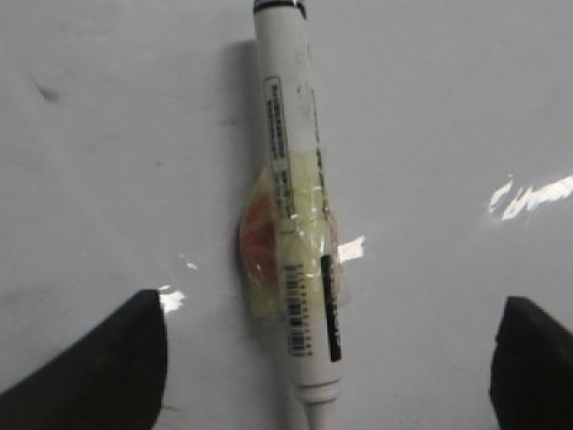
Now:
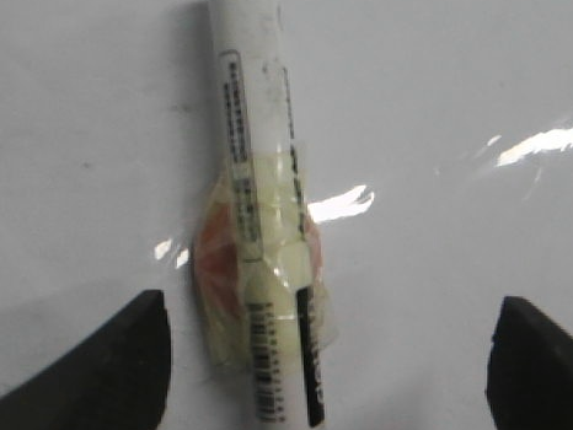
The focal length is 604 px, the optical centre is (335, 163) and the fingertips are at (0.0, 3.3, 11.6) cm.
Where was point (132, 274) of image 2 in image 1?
[190, 248]
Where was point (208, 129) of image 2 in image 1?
[249, 139]
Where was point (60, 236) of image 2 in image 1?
[138, 216]
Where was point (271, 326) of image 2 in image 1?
[301, 282]
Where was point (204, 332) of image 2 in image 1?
[246, 295]
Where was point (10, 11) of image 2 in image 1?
[105, 46]
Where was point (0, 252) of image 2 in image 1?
[93, 227]
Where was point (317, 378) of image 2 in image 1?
[336, 326]
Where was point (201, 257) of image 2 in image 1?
[245, 234]
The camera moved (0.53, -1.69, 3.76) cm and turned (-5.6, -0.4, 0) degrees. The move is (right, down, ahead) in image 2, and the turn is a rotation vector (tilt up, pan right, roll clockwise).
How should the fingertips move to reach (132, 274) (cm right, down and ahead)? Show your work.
Same point in image 1: (190, 248)
Lens distortion: small
Corrected for the turn = (190, 248) rotated by (5.6, 0.4, 0) degrees = (196, 188)
Shift in y = 188 - 274 = -86 px
Pixels from centre = 188 - 163 = 25 px
Depth = (focal length * move down - pixels from centre * move ahead) / shift = (604 * (-1.69) - 25 * 3.76) / (-86) = (-1020.76 - 94) / (-86) = -1114.76 / (-86) = 13.0 cm
Right of the camera = (x - centre x) * depth / focal length = (132 - 335) * 13.0 / 604 = -4.4 cm
Down from the camera = (y - centre y) * depth / focal length = (274 - 163) * 13.0 / 604 = 2.4 cm
From the fingertips = (right, down, depth) - fingertips = (-4.4, 2.4, 13.0) - (0.0, 3.3, 11.6) = (-4.4, -0.9, 1.4) cm
Between the fingers? no
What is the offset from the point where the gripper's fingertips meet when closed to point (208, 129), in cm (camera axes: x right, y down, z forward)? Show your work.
Same point in image 1: (249, 139)
Lens distortion: small
Corrected for the turn = (249, 139) rotated by (5.6, 0.4, 0) degrees = (253, 80)
Shift in y = 80 - 129 = -49 px
Pixels from centre = 80 - 163 = -83 px
Depth = (focal length * move down - pixels from centre * move ahead) / shift = (604 * (-1.69) - (-83) * 3.76) / (-49) = (-1020.76 - (-312.08)) / (-49) = -708.68 / (-49) = 14.5 cm
Right of the camera = (x - centre x) * depth / focal length = (208 - 335) * 14.5 / 604 = -3.0 cm
Down from the camera = (y - centre y) * depth / focal length = (129 - 163) * 14.5 / 604 = -0.8 cm
From the fingertips = (right, down, depth) - fingertips = (-3.0, -0.8, 14.5) - (0.0, 3.3, 11.6) = (-3.0, -4.1, 2.9) cm
Between the fingers? no
